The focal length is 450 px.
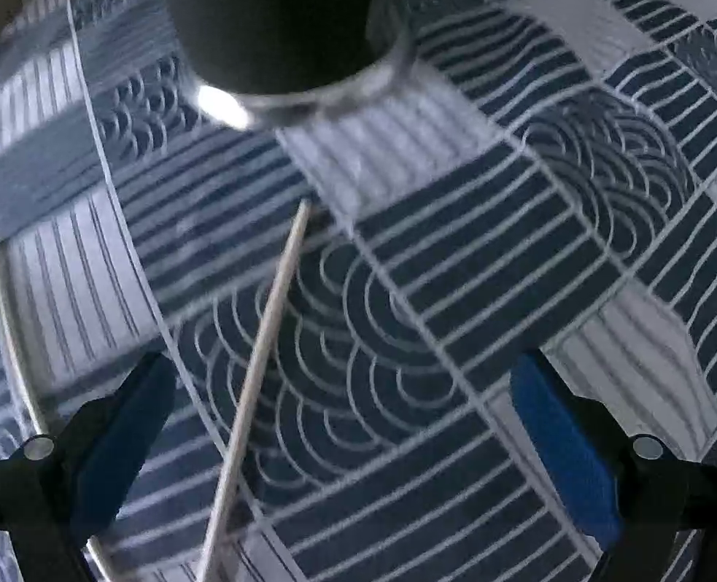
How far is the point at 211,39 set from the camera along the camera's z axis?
149 mm

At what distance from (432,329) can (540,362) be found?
0.045 metres

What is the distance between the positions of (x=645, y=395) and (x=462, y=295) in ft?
0.251

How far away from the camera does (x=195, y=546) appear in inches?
4.75

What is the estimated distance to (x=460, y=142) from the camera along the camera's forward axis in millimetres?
171

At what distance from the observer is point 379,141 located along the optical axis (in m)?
0.173

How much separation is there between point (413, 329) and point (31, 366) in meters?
0.149

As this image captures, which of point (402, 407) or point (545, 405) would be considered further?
point (402, 407)

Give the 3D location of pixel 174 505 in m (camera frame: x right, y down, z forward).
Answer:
(-0.058, 0.072, 0.126)

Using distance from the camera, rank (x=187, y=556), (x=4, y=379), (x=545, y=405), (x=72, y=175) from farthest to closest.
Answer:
(x=72, y=175) → (x=4, y=379) → (x=187, y=556) → (x=545, y=405)

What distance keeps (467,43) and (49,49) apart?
27.4 cm

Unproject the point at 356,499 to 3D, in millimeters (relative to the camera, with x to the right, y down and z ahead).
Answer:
(0, 63, 126)

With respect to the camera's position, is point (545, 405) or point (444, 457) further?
point (444, 457)

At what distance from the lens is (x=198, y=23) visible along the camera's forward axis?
0.142 metres

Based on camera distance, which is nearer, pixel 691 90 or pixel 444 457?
pixel 444 457

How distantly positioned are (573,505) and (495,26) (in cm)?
22.0

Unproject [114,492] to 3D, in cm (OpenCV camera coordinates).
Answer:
(-4.8, 4.2, 7.4)

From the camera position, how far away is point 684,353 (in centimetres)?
13.4

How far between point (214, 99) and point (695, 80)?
0.871 feet

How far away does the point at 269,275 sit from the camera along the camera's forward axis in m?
0.154

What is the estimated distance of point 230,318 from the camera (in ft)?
0.488

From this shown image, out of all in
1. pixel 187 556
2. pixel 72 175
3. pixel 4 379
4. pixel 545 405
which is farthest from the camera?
pixel 72 175

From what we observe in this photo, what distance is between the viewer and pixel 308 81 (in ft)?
0.552
